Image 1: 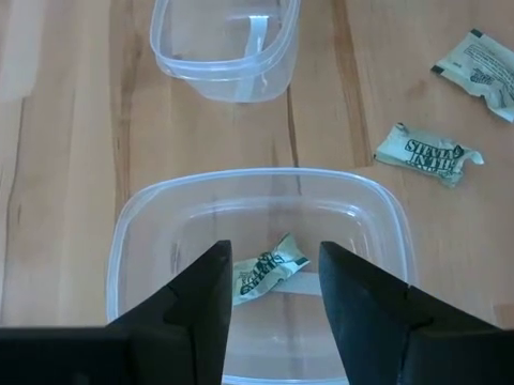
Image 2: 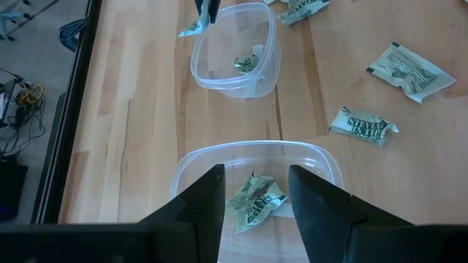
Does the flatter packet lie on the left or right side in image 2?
right

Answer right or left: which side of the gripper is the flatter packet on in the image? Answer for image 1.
right

